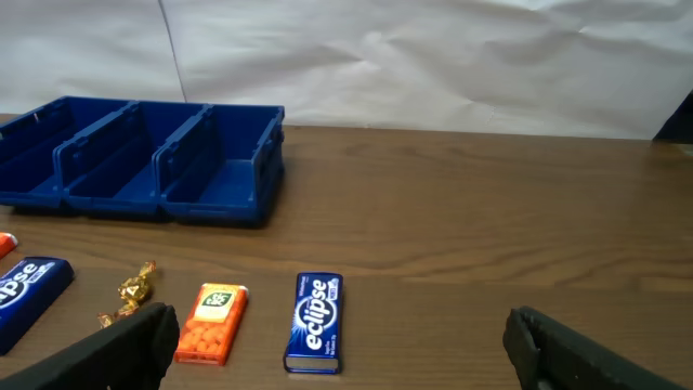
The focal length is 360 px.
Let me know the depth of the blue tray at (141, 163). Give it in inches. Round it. Estimated at 18 inches.
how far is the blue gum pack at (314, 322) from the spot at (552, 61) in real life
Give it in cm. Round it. Best guess: 52 centimeters.
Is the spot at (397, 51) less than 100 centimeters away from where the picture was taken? Yep.
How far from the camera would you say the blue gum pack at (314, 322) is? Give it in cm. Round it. Roughly 26 centimeters.
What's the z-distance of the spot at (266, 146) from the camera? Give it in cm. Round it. About 38 centimeters.
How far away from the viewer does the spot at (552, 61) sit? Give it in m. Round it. The depth is 0.53 meters.
